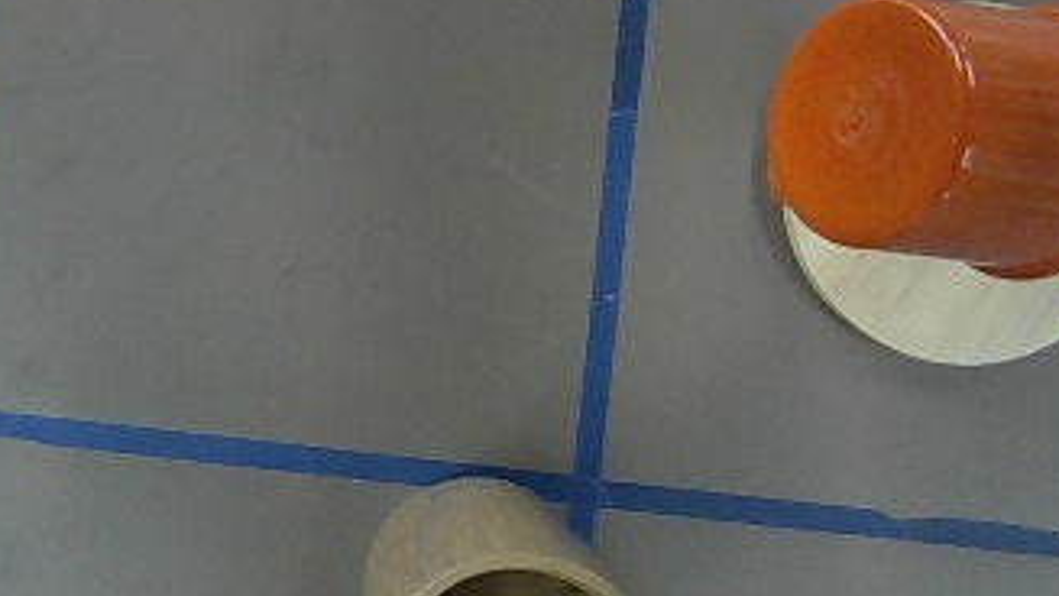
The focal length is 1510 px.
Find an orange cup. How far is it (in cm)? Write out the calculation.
Pixel: (986, 137)
Endpoints: (953, 256), (975, 4)
Size in pixels = sqrt((975 - 953)^2 + (256 - 4)^2) = 253 px
Physical size: about 6.4 cm
Distance from the camera = focal length * physical size / size in pixels = 1510 * 6.4 / 253 = 38.2 cm
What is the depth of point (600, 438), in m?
0.536
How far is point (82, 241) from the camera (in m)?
0.537
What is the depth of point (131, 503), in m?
0.536
